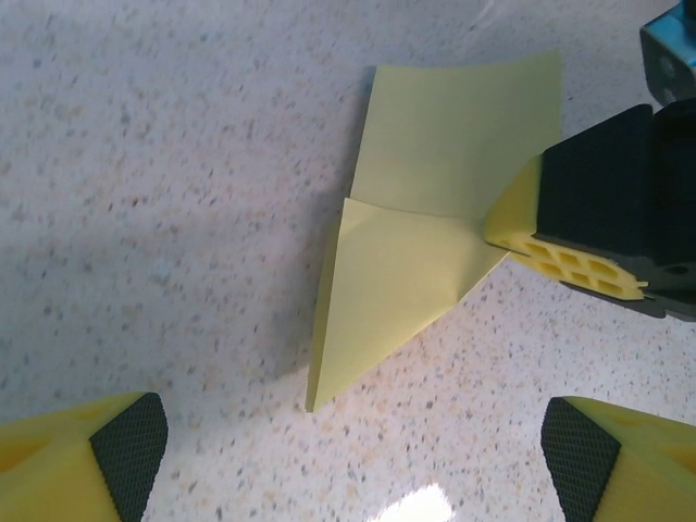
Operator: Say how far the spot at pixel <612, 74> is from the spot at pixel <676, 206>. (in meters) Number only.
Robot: 0.34
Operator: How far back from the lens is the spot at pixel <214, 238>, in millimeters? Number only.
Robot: 186
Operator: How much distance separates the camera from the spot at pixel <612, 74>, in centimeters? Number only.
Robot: 39
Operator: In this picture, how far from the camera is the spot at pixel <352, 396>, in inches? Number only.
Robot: 8
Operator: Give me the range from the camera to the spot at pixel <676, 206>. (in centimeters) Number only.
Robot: 13
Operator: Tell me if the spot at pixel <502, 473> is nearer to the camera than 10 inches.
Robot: yes
